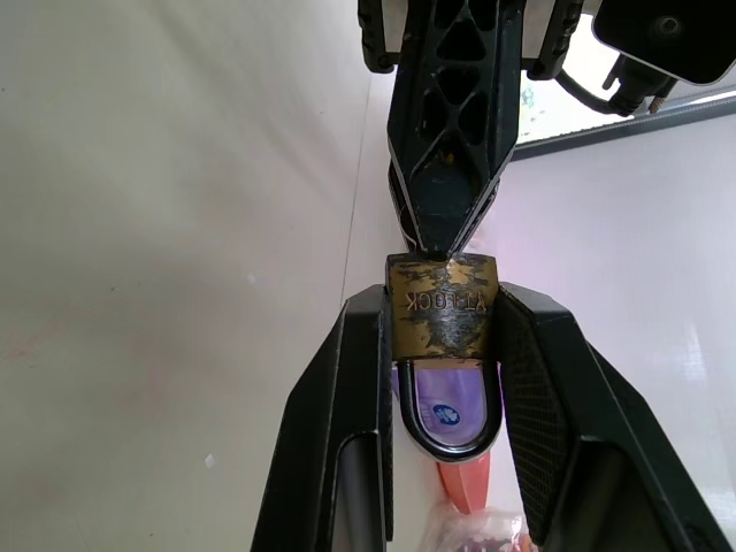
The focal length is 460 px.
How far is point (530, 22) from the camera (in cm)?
11.7
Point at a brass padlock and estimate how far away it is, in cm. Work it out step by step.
Position in the image: (444, 319)
Endpoints: (441, 260), (447, 461)
Size in the image = √((447 - 441)² + (461 - 260)²) = 201 px
True size ≈ 4.2 cm
Distance from the camera = focal length × true size / size in the image = 460 × 4.2 / 201 = 9.6 cm
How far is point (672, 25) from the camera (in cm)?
12.7
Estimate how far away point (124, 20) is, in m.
0.201
